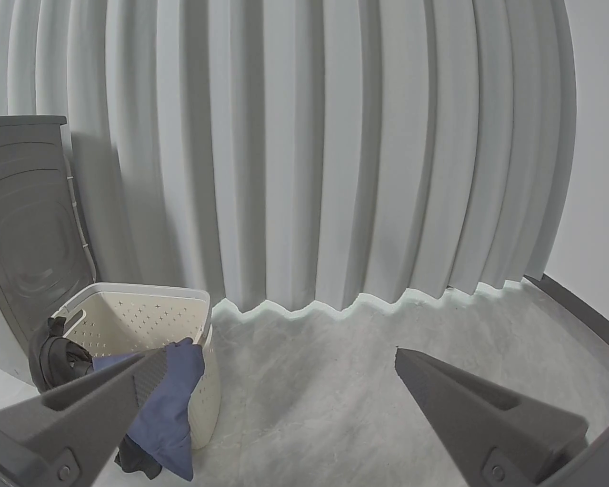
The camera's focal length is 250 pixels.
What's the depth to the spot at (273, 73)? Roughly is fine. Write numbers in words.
Seven hundred five millimetres.
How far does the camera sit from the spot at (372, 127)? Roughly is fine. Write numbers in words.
Seven hundred ninety-three millimetres.
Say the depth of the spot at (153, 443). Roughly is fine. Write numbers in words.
Three hundred ten millimetres.
